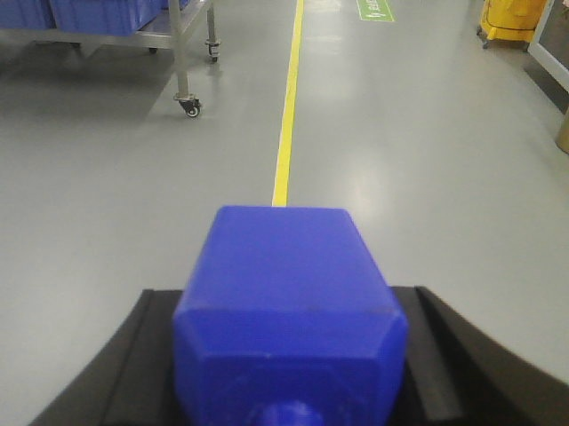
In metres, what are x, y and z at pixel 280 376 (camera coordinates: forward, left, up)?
(0.071, 0.001, -0.029)

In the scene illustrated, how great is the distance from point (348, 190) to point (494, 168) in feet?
2.129

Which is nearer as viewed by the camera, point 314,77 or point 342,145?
point 342,145

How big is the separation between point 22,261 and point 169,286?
1.873 feet

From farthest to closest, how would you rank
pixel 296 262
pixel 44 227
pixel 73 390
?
pixel 44 227 → pixel 296 262 → pixel 73 390

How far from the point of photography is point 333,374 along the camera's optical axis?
0.231 feet

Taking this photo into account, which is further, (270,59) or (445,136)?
(270,59)

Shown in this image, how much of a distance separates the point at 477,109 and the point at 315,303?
8.922 feet

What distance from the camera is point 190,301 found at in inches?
3.13

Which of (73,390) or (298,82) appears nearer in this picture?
(73,390)

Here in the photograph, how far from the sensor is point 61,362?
1.211m

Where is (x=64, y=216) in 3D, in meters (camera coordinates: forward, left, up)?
(1.564, 0.774, -0.061)

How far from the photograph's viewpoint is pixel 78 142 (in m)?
1.928

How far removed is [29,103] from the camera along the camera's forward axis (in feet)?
7.462

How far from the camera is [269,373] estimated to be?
7.1cm

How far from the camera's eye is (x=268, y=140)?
7.953 ft

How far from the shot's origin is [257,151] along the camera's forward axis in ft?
7.563

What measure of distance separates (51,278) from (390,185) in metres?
1.447

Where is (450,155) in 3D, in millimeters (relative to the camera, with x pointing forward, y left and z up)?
(2034, -764, 199)

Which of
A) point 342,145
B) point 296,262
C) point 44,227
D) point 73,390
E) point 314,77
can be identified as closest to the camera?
point 73,390

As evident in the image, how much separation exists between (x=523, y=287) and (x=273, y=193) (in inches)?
42.95

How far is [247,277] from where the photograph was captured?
0.089 meters

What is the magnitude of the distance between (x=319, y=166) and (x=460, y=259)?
2.659ft
